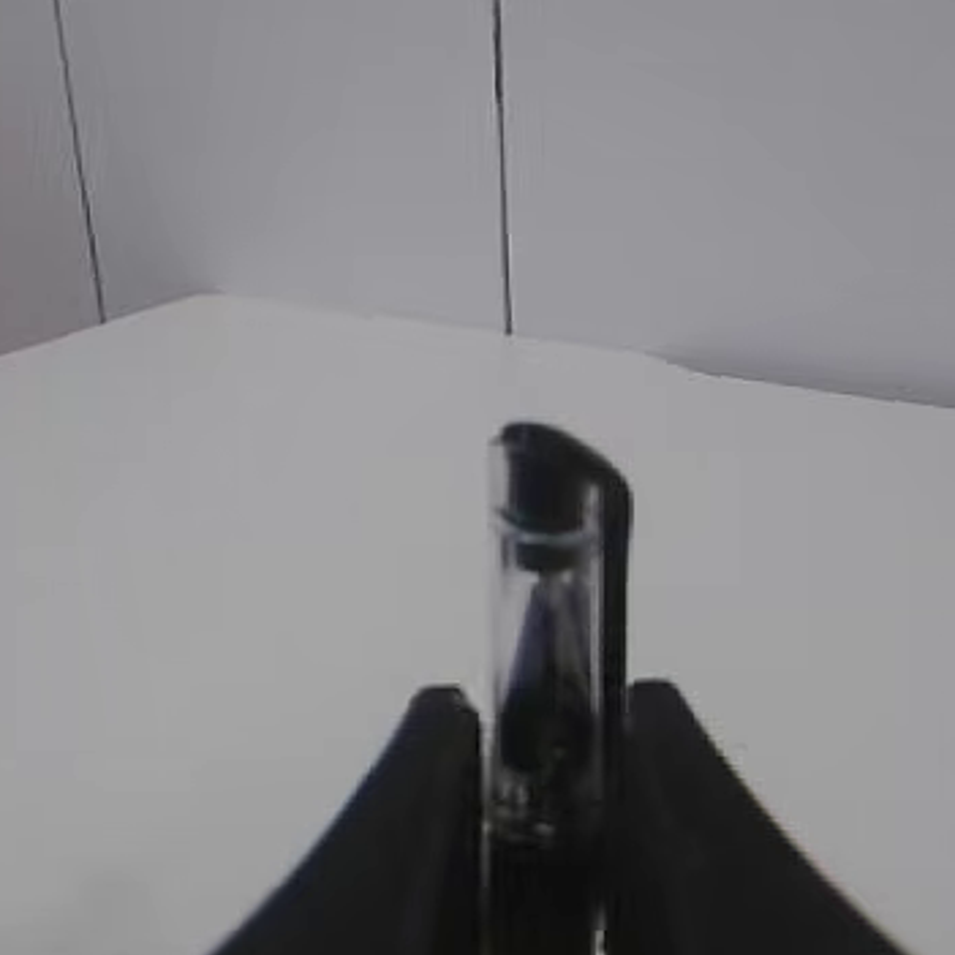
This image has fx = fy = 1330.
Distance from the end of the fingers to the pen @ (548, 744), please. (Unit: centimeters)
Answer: 1.3 centimeters
